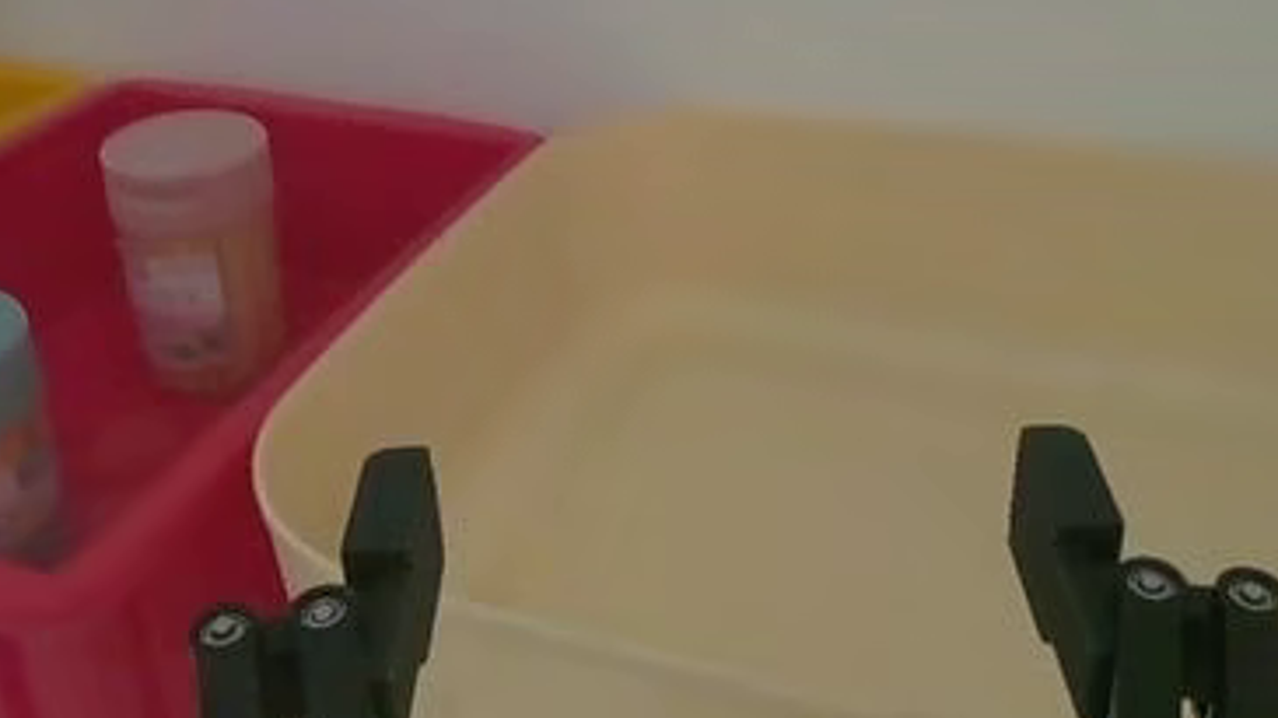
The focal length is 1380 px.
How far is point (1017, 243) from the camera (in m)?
0.456
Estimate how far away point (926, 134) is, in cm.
45.3
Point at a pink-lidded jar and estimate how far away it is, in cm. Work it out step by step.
Location: (187, 173)
Endpoints: (125, 265), (274, 241)
Size in pixels = √((274 - 125)² + (265 - 241)²) = 151 px
True size ≈ 4.5 cm
Distance = focal length · true size / size in pixels = 1380 · 4.5 / 151 = 41.1 cm
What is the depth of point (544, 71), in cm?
49.1
